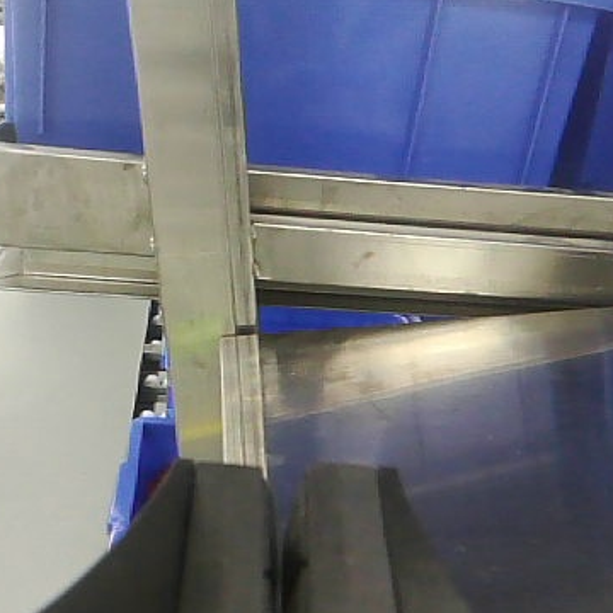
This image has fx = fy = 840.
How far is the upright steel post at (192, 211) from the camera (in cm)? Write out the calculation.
Physical span ≈ 5.9 cm
Edges: (151, 214), (246, 208)
Apparent span = √((246 - 151)² + (214 - 208)²) = 95 px
Depth = focal length × physical span / apparent span = 840 × 5.9 / 95 = 52.2 cm
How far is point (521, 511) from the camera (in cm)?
34.9
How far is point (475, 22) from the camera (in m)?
0.620
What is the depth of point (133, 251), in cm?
57.0
